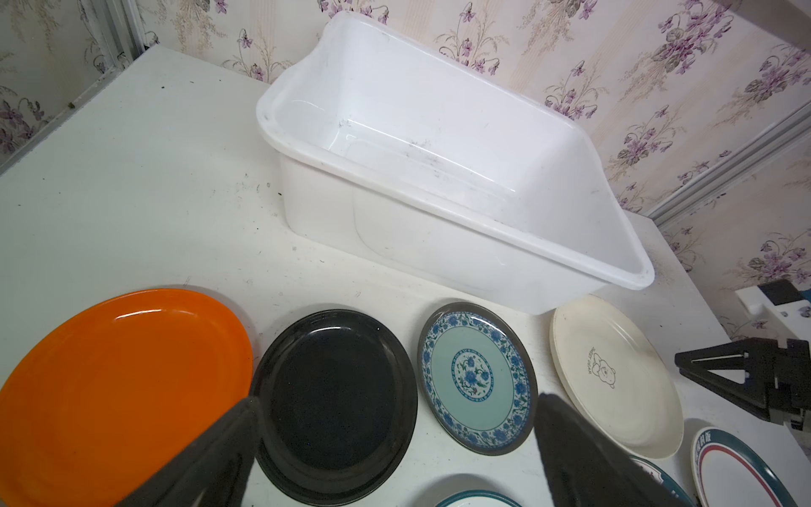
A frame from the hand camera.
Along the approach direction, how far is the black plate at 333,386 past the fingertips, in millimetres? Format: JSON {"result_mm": 120}
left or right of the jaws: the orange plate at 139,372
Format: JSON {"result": "left"}
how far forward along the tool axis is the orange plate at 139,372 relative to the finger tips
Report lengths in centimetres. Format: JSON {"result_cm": 9.3}
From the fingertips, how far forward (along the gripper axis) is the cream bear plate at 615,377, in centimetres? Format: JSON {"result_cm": 22.0}
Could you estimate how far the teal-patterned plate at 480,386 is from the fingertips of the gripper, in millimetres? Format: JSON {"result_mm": 260}
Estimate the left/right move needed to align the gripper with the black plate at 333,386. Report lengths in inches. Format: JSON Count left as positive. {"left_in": 2.5}
